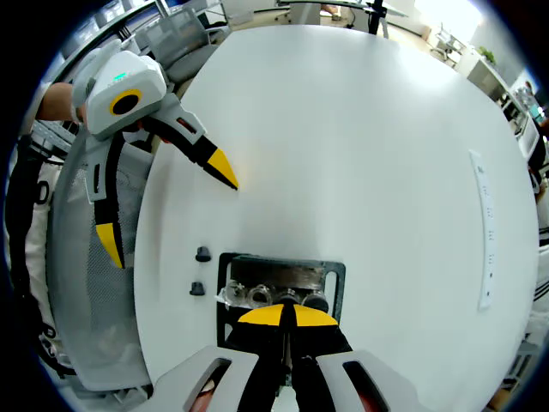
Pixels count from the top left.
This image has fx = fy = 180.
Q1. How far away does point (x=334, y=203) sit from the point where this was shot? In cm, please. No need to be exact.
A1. The camera is separated from point (x=334, y=203) by 19 cm.

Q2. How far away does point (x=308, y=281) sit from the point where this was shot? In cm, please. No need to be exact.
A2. The camera is separated from point (x=308, y=281) by 14 cm.

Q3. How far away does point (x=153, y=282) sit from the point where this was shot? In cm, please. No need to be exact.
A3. The camera is separated from point (x=153, y=282) by 20 cm.

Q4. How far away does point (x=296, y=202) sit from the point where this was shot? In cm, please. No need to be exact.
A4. The camera is separated from point (x=296, y=202) by 19 cm.

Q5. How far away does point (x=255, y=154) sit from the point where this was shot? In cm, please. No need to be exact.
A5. The camera is separated from point (x=255, y=154) by 21 cm.

